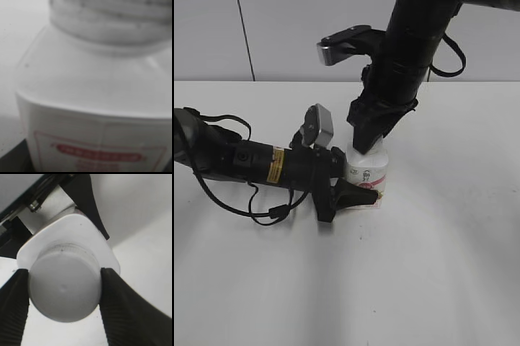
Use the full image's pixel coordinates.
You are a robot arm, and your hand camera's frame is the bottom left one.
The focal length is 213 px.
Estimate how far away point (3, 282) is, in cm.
25.2
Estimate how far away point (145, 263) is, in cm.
22.3
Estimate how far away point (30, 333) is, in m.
0.258
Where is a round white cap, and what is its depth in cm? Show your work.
Pixel: (64, 284)
Edges: (65, 243), (65, 321)
Size in pixels = 321 - 243 = 78 px
True size ≈ 4.1 cm
Depth = focal length * true size / size in pixels = 213 * 4.1 / 78 = 11.2 cm
